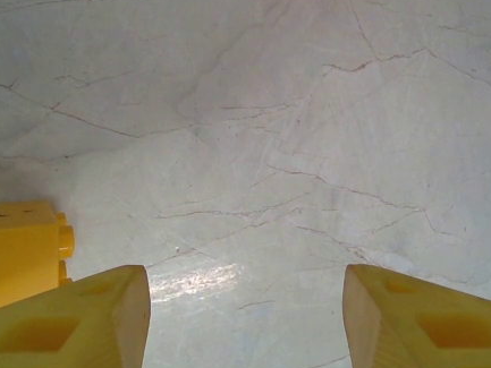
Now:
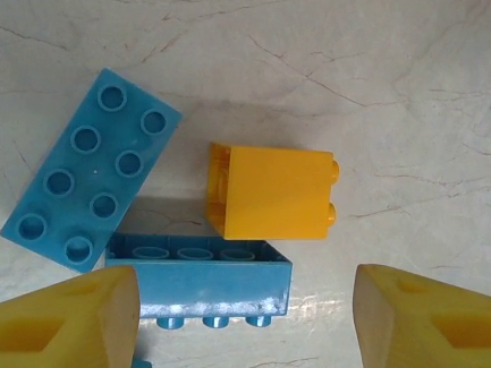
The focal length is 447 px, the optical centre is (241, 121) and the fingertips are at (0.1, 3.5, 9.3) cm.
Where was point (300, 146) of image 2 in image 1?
[50, 197]
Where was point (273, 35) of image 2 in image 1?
out of view
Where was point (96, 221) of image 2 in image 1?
out of view
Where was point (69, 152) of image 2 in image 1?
out of view
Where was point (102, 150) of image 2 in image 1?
out of view
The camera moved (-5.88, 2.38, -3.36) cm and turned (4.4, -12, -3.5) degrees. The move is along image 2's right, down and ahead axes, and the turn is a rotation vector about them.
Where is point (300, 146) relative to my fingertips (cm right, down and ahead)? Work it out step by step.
Same point in image 1: (50, 197)
Lens distortion: small
Corrected for the turn = (50, 197) rotated by (-4.4, 12, 3.5) degrees = (146, 218)
Parallax in x = 146 - 300 = -154 px
Pixels from centre = 146 - 241 = -95 px
Depth = (focal length * move right - pixels from centre * move ahead) / parallax = (447 * (-5.88) - (-95) * (-3.36)) / (-154) = (-2628.36 - 319.2) / (-154) = -2947.56 / (-154) = 19.1 cm
Right of the camera = (x - centre x) * depth / focal length = (300 - 241) * 19.1 / 447 = 2.5 cm
Down from the camera = (y - centre y) * depth / focal length = (146 - 121) * 19.1 / 447 = 1.1 cm
Offset = (right, down, depth) - fingertips = (2.5, 1.1, 19.1) - (0.1, 3.5, 9.3) = (2.4, -2.4, 9.8) cm
Is that point where the fingertips would close? no
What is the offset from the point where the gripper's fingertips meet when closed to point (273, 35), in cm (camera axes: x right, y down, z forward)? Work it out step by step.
Same point in image 1: out of view, so can't triangulate
Depth: about 18.6 cm
Right of the camera = (x - centre x) * depth / focal length = (273 - 241) * 18.6 / 447 = 1.3 cm
Down from the camera = (y - centre y) * depth / focal length = (35 - 121) * 18.6 / 447 = -3.6 cm
Offset = (right, down, depth) - fingertips = (1.3, -3.6, 18.6) - (0.1, 3.5, 9.3) = (1.2, -7.1, 9.3) cm
Is that point where the fingertips would close? no
